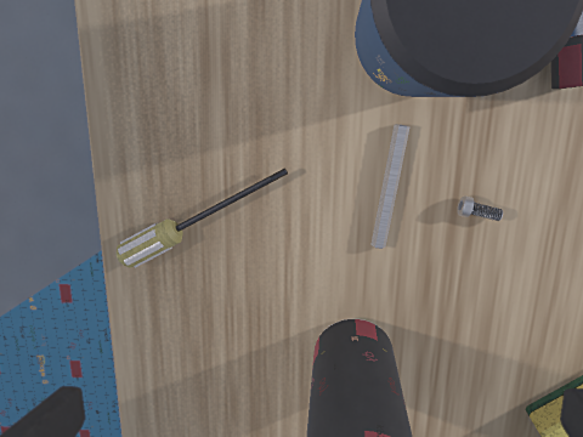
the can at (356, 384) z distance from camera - 22.1 cm.
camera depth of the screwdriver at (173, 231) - 27.1 cm.
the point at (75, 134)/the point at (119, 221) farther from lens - The point at (75, 134).
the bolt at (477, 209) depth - 25.4 cm.
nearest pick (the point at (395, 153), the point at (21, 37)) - The point at (395, 153).
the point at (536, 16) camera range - 12.5 cm.
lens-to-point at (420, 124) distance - 25.4 cm.
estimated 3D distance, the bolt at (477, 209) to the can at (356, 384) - 12.3 cm.
